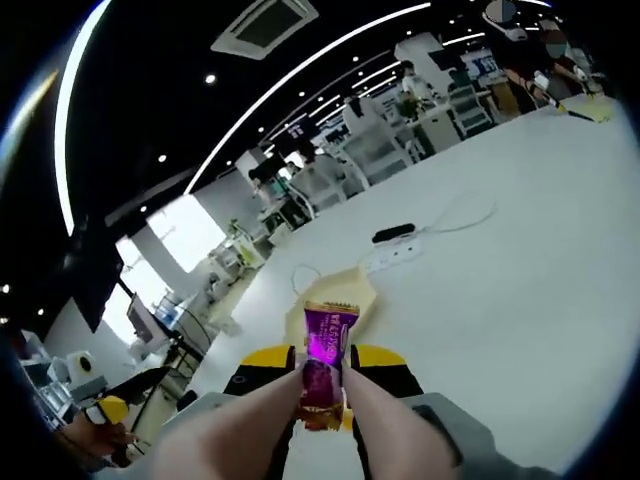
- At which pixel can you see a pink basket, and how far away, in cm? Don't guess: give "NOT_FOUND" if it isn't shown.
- NOT_FOUND
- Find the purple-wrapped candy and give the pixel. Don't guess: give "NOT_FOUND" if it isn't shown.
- (327, 334)
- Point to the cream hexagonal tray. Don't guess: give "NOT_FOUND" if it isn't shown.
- (350, 290)
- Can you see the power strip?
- Yes.
